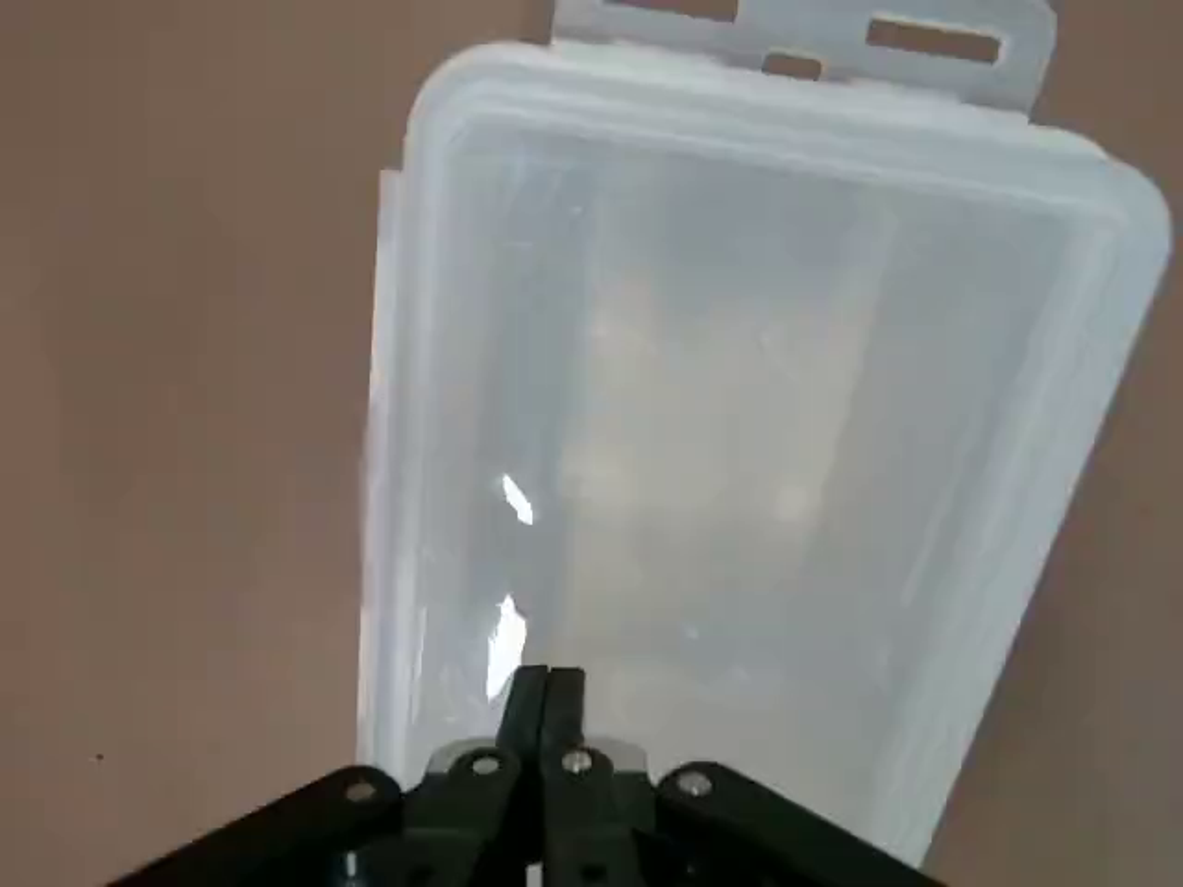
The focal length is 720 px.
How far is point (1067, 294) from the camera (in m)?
0.163
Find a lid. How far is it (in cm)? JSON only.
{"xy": [749, 352], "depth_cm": 26.2}
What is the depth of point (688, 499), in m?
0.281
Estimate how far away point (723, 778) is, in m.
0.101
